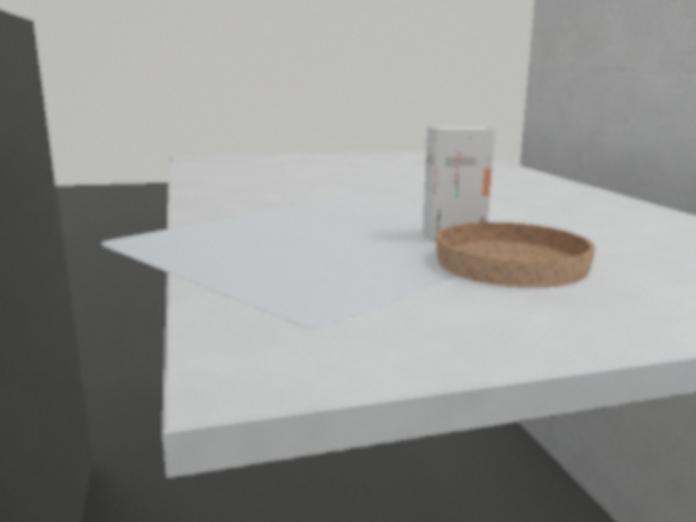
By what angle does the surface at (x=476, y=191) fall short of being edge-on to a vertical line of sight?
Approximately 0 deg.

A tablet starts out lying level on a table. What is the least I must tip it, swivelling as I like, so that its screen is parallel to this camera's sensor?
Approximately 73 deg.

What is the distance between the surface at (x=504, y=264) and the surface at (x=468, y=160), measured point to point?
Approximately 161 mm.

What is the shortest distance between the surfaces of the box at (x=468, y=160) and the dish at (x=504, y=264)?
Approximately 11 mm.

